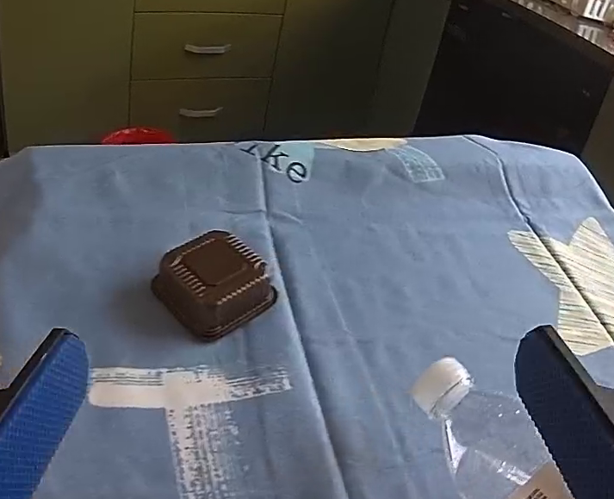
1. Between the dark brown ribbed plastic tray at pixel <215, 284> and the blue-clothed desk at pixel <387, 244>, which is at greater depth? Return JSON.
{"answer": "blue-clothed desk"}
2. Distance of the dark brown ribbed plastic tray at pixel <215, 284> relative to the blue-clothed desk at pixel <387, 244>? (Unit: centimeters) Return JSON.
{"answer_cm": 17.0}
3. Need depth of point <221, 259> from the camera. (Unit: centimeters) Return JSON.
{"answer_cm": 34.8}
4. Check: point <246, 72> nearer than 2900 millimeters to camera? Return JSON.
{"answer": true}
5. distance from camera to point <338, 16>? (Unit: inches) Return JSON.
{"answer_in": 63.4}
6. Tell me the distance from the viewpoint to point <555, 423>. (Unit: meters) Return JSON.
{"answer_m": 0.094}
